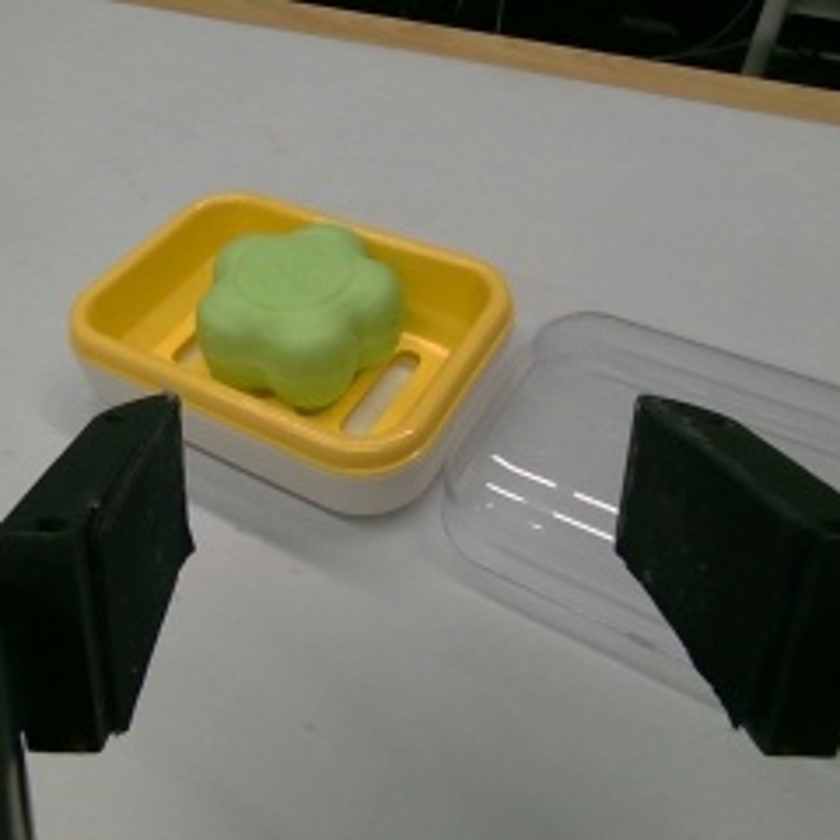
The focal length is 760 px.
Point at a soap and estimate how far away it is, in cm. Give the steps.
Location: (299, 313)
Opposite edges: (211, 279), (398, 348)
Span in pixels = sqrt((398 - 211)**2 + (348 - 279)**2) = 199 px
Physical span ~ 6.3 cm
Depth = focal length * physical span / span in pixels = 760 * 6.3 / 199 = 24.1 cm
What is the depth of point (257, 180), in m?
0.357
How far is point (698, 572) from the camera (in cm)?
8.5
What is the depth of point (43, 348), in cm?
29.2
